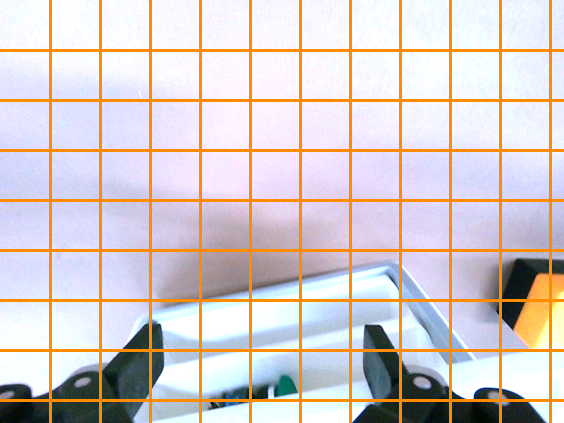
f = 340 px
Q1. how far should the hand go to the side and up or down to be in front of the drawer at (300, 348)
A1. 2.3 cm right and 6.3 cm down should do it.

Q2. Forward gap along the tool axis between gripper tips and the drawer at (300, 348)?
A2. I'd say 12.2 cm.

